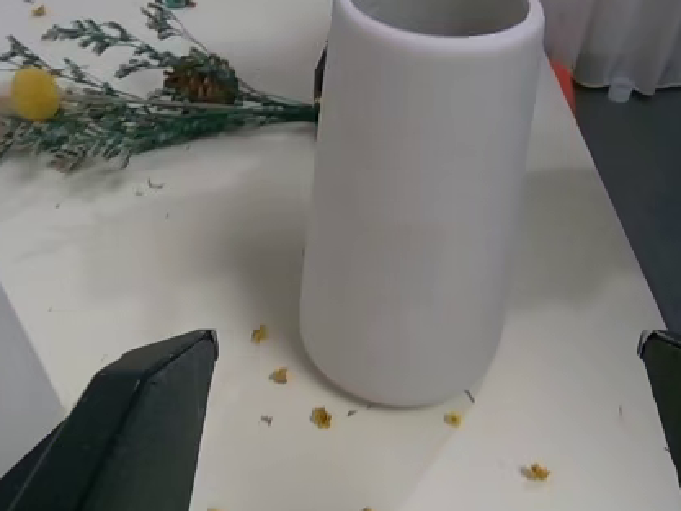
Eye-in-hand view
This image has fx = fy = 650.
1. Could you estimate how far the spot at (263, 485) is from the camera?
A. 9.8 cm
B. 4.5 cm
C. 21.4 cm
C. 21.4 cm
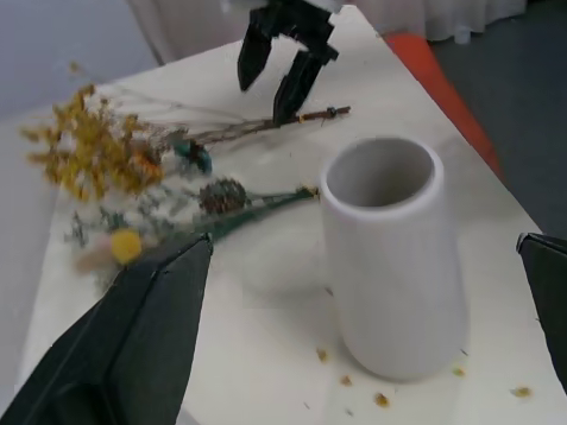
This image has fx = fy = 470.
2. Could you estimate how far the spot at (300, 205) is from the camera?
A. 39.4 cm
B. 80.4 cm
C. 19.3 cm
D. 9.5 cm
A. 39.4 cm
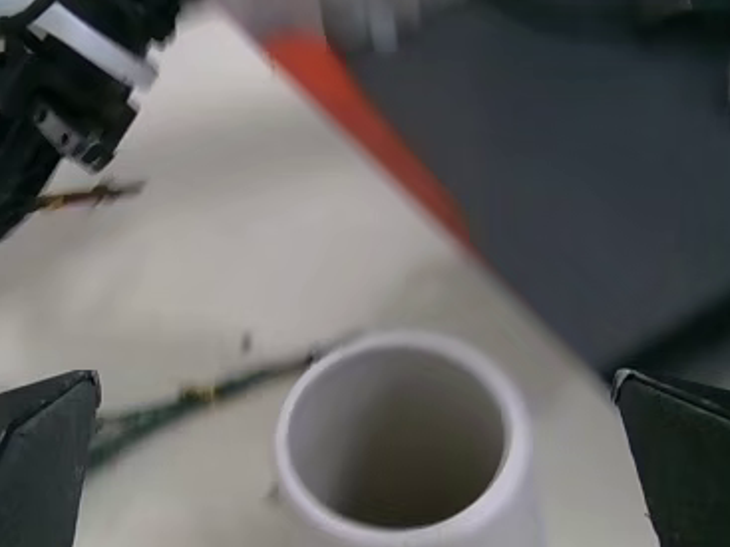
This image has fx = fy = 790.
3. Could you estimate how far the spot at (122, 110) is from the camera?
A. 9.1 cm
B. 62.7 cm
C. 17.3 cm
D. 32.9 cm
D. 32.9 cm
